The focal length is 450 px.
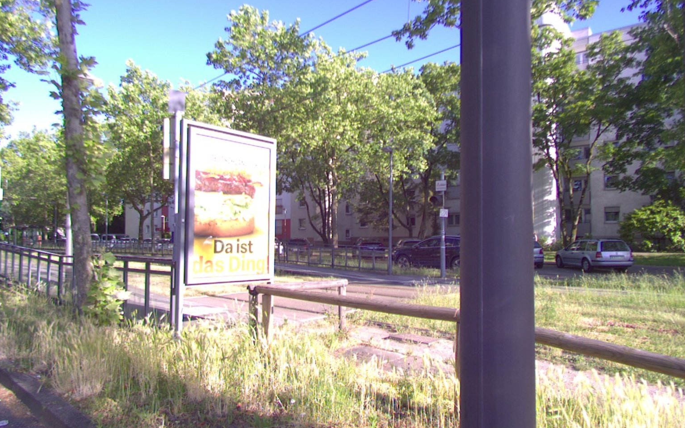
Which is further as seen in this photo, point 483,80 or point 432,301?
point 432,301

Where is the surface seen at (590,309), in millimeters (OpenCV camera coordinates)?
(4656, 1762, 8466)

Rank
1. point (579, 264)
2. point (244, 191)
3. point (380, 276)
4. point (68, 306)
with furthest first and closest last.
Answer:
point (579, 264), point (380, 276), point (68, 306), point (244, 191)

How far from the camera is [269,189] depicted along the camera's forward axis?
623 centimetres

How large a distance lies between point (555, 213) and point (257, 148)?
3696 cm

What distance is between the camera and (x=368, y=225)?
46.5 m

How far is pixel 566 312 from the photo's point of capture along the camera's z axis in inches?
325

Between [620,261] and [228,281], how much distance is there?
18.8 m

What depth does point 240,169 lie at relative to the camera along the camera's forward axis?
19.3 feet

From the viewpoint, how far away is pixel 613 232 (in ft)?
125

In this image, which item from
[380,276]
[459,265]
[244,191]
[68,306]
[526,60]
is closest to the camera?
[526,60]

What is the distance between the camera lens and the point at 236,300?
9.85 metres

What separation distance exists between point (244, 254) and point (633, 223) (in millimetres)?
35355

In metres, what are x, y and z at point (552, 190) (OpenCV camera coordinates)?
(17.36, -1.91, 37.58)

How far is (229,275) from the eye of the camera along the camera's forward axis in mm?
5684

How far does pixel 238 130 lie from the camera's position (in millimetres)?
5966

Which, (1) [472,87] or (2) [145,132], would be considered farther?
(2) [145,132]

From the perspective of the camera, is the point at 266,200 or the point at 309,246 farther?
the point at 309,246

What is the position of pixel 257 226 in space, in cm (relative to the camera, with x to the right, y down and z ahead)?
(-115, 16, 607)

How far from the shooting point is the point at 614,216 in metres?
38.6

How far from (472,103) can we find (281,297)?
28.8ft

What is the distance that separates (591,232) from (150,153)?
3625 cm

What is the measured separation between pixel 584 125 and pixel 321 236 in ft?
78.9
